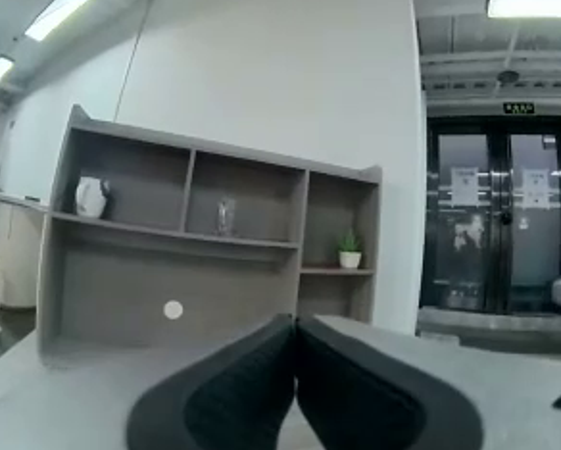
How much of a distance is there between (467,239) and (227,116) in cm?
316.3

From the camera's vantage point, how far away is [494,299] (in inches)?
116.11

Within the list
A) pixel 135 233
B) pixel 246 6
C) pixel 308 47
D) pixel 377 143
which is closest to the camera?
pixel 135 233

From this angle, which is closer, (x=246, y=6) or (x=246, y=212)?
(x=246, y=212)

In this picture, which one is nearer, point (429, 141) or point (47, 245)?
point (47, 245)

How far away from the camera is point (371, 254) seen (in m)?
0.879

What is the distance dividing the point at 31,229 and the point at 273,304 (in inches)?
75.54

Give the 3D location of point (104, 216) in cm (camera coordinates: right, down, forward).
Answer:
(-47.6, -1.2, 72.9)

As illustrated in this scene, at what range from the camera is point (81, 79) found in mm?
2295

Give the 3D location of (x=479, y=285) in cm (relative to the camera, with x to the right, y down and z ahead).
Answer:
(232.6, 78.6, 304.2)

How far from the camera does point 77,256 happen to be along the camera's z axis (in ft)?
2.340

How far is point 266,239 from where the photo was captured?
0.892m

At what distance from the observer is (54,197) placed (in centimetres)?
58.3

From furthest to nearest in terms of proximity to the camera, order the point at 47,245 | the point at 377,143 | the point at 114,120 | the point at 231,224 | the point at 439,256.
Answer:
the point at 439,256 > the point at 114,120 > the point at 377,143 > the point at 231,224 > the point at 47,245

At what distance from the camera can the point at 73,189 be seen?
654 mm

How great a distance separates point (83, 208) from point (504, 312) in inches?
156.06

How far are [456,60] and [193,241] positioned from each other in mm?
2808

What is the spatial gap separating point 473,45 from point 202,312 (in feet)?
9.987

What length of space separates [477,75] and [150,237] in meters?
3.527

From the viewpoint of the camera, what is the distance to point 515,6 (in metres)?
1.088

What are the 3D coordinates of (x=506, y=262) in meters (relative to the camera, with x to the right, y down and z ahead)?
(2.633, 0.528, 2.915)

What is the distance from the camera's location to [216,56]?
1445mm

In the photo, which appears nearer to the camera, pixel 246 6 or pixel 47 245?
pixel 47 245
